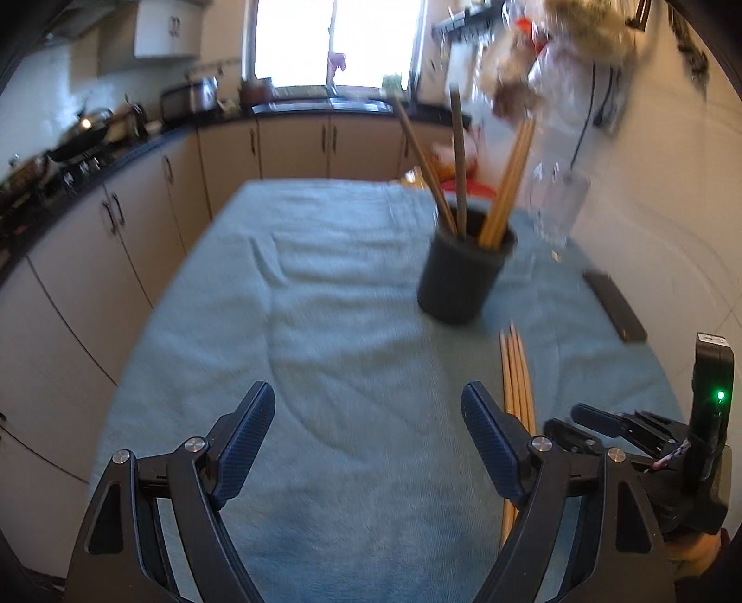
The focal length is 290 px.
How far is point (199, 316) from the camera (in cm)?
25.8
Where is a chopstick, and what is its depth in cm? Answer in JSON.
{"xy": [431, 181], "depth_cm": 22.8}
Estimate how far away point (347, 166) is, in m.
1.357
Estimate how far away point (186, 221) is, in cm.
119.8
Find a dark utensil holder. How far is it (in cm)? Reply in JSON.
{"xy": [459, 273], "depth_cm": 24.4}
